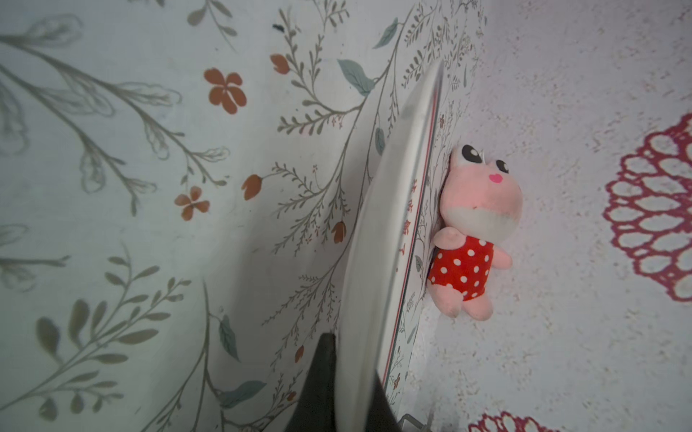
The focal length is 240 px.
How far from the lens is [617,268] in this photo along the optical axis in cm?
28.2

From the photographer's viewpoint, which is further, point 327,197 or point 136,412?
point 327,197

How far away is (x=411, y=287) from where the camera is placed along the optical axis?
0.306 metres

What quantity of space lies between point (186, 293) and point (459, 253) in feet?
0.967

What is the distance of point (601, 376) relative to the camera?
27.6 centimetres

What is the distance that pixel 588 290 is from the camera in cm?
29.3

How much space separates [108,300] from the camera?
83 mm

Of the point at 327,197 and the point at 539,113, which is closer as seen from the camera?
the point at 327,197

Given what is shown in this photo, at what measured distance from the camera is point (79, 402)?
0.267ft

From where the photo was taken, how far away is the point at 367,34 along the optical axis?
16.2 centimetres

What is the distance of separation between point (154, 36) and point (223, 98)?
2.6cm

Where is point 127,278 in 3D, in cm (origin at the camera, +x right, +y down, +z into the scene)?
(-7.7, 2.3, 8.6)

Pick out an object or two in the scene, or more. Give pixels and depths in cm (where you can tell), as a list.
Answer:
- plate (386,224)
- toy (468,239): 30.5 cm

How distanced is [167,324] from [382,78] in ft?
0.625

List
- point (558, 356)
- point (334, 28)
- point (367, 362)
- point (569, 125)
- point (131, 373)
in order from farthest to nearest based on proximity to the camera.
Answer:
point (569, 125), point (558, 356), point (334, 28), point (131, 373), point (367, 362)

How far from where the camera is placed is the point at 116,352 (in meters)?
0.087

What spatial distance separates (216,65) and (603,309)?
0.434 metres

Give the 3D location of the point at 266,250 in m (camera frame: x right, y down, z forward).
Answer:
(-0.040, 0.020, 0.129)
